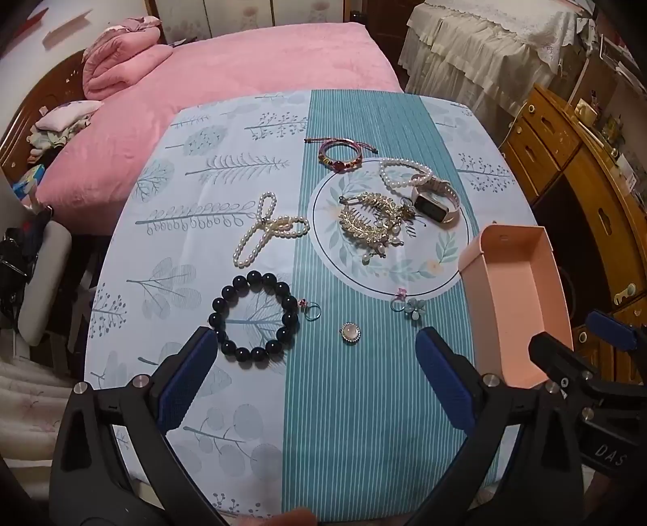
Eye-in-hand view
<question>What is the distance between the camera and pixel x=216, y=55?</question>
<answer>about 979mm</answer>
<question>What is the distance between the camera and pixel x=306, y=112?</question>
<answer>about 387mm</answer>
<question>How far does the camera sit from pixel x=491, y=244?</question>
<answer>about 243mm</answer>
